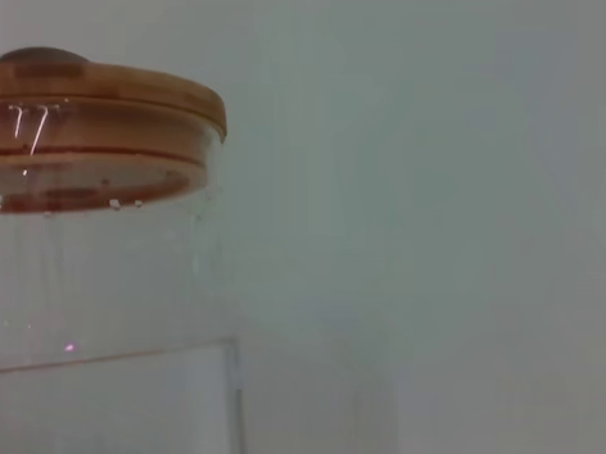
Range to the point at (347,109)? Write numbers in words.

Four hundred fifty-seven millimetres

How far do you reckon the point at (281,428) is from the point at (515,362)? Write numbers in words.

One hundred thirty-eight millimetres

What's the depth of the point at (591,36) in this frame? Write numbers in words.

Four hundred thirty-one millimetres

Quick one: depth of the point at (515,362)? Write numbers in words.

Four hundred thirty-one millimetres

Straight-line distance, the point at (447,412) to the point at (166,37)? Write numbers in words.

Two hundred seventy-four millimetres

